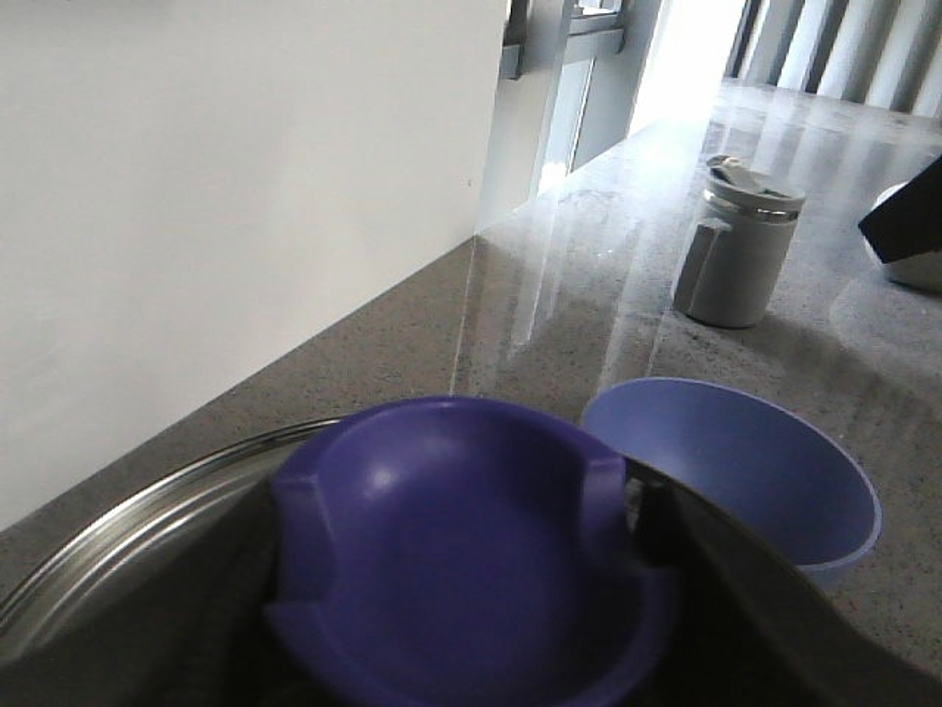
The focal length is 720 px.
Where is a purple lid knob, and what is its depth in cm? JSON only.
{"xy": [471, 532], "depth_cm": 10.7}
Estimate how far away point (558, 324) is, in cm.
62.7
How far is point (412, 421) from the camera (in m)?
0.117
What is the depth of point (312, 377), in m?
0.497
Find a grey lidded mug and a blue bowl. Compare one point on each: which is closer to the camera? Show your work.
Grey lidded mug: at (742, 245), depth ~ 63.1 cm
Blue bowl: at (751, 455), depth ~ 43.8 cm
Depths: 43.8 < 63.1
Closer to the camera: blue bowl
